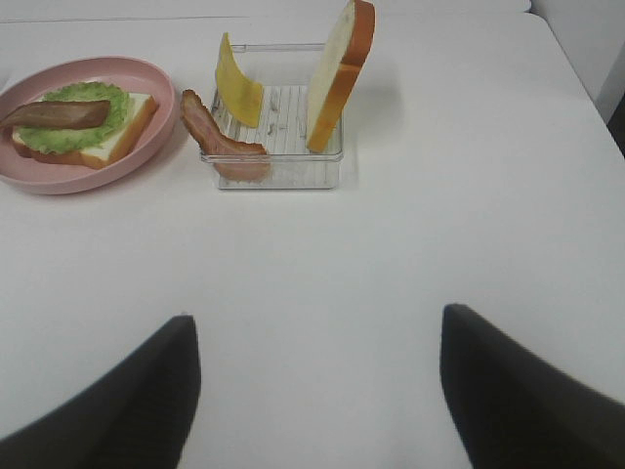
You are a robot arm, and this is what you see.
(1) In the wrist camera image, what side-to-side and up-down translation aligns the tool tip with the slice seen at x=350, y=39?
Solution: Translate 3.7 centimetres to the right and 6.5 centimetres up.
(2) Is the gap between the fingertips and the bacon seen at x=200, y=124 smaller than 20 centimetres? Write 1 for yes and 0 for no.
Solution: 0
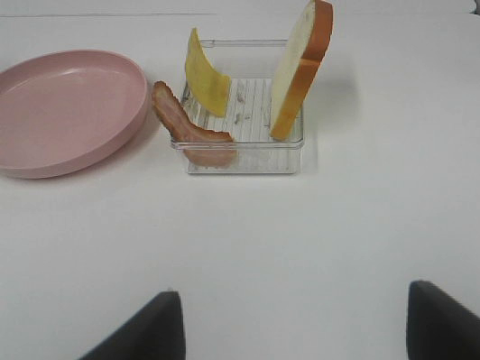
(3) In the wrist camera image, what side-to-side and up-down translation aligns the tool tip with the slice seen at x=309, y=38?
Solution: Translate 2.5 centimetres to the right and 6.3 centimetres up.
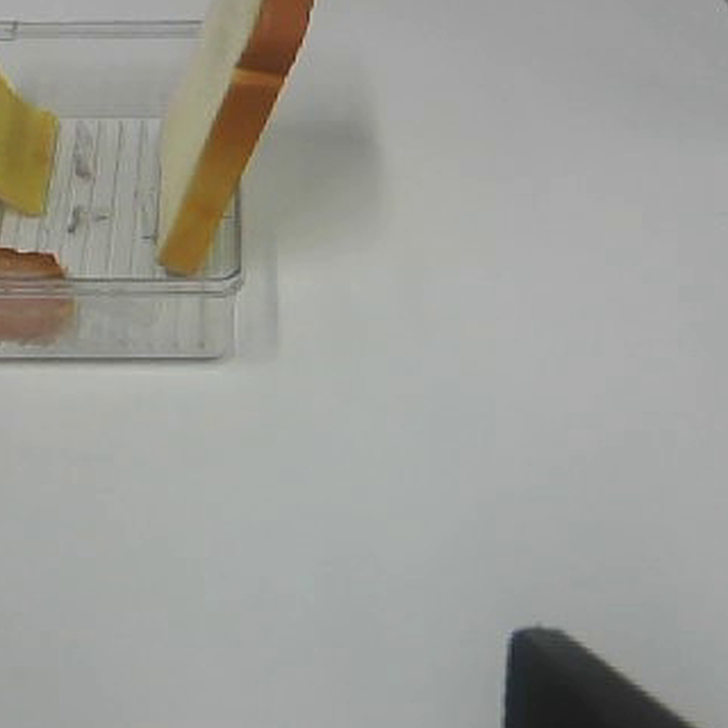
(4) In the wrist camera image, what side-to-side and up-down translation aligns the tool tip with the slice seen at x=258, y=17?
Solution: Translate 2.5 centimetres to the right and 6.3 centimetres up.
